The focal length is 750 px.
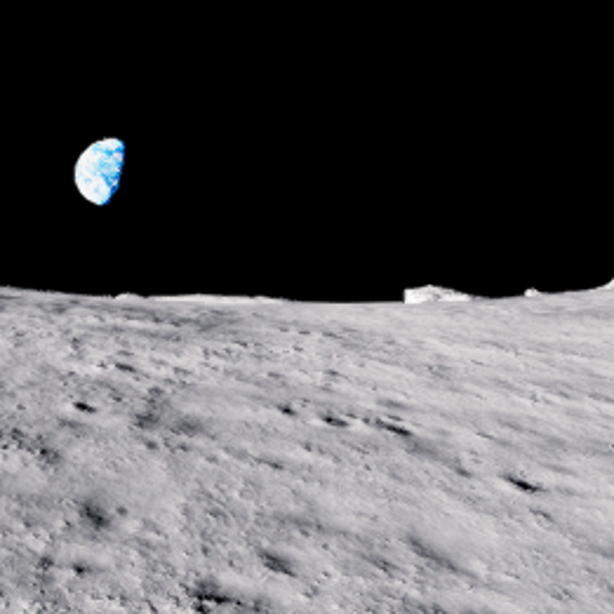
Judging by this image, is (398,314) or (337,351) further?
(398,314)

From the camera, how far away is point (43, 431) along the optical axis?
12394 millimetres

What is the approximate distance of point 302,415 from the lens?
47.8 ft

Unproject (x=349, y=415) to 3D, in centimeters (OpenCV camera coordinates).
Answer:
(88, 221, 1480)

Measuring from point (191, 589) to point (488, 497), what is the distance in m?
4.94

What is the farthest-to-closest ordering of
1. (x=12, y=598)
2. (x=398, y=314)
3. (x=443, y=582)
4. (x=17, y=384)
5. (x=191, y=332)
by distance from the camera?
(x=398, y=314)
(x=191, y=332)
(x=17, y=384)
(x=443, y=582)
(x=12, y=598)

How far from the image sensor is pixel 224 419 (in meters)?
13.9

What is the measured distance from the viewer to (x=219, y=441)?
1256cm

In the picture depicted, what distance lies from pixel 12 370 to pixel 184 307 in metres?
19.6

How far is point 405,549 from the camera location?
29.4ft

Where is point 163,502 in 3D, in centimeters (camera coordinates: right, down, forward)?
(-183, 258, 984)

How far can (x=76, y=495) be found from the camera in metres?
9.87

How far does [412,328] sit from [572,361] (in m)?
7.69

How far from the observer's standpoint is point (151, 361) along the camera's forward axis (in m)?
19.0

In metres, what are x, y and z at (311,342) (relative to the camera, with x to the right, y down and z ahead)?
(0.22, 1.20, 23.55)

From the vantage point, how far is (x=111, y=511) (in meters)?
9.42

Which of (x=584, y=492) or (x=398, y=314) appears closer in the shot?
(x=584, y=492)

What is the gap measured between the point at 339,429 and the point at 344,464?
1984 millimetres

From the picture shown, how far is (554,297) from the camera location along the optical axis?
4091 cm

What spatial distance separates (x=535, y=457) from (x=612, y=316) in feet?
63.3

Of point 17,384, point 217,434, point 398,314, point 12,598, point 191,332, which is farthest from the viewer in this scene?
point 398,314

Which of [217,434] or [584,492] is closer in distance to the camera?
[584,492]

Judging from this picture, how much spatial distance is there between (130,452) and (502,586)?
6.06 metres
